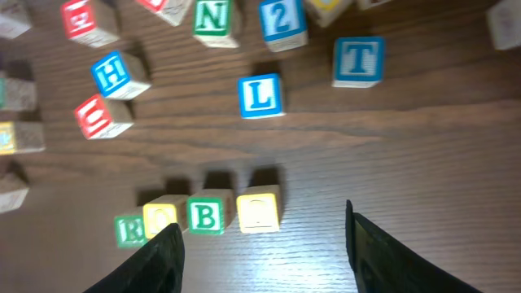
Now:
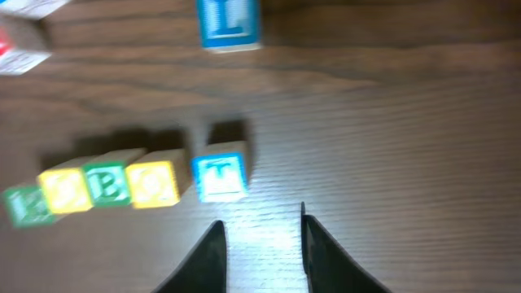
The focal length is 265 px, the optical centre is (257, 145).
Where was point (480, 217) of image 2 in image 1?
[503, 262]
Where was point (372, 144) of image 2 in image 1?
[384, 190]
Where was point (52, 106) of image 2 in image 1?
[130, 160]
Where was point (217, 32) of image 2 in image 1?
[252, 106]
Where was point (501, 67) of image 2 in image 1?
[494, 122]
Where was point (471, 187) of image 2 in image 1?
[487, 231]
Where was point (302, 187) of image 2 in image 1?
[324, 228]
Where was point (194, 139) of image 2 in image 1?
[234, 186]
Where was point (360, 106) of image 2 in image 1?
[370, 157]
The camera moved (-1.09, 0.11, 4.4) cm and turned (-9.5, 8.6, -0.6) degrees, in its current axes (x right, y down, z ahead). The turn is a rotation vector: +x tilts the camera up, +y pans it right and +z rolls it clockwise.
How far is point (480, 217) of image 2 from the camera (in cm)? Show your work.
Match in image 1: (503, 262)
Lens distortion: small
With the camera's turn undone = (503, 262) rotated by (9.5, -8.6, 0.6) degrees = (427, 205)
Disparity in x = 427 − 480 = -53 px
Pixels from centre = 427 − 257 = 170 px
Depth = (focal length × move right − pixels from centre × move ahead) / disparity = (265 × (-1.09) − 170 × 4.4) / (-53) = (-288.85 − 748) / (-53) = -1036.85 / (-53) = 19.6 cm
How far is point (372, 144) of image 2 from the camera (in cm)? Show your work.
Match in image 1: (384, 190)
Lens distortion: small
With the camera's turn undone = (384, 190) rotated by (9.5, -8.6, 0.6) degrees = (336, 145)
Disparity in x = 336 − 372 = -36 px
Pixels from centre = 336 − 257 = 79 px
Depth = (focal length × move right − pixels from centre × move ahead) / disparity = (265 × (-1.09) − 79 × 4.4) / (-36) = (-288.85 − 347.6) / (-36) = -636.45 / (-36) = 17.7 cm
